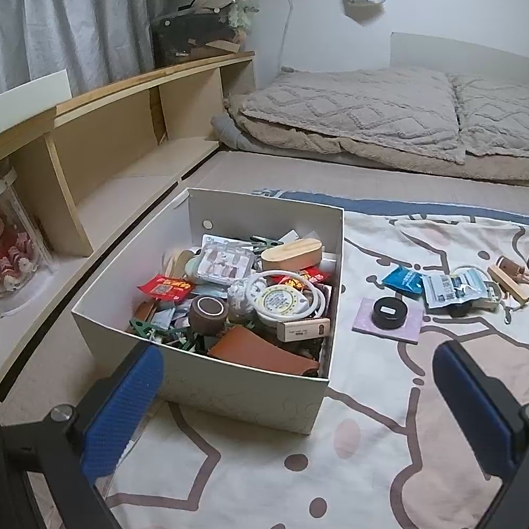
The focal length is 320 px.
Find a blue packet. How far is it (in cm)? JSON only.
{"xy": [403, 280], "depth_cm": 48.5}
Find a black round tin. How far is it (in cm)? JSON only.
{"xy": [389, 312], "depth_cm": 42.5}
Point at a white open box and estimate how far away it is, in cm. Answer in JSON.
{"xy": [214, 381], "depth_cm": 26.8}
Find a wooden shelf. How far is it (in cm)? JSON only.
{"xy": [108, 138], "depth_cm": 80.5}
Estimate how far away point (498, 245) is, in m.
0.536
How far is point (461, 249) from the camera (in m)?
0.554
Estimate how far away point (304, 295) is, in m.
0.378
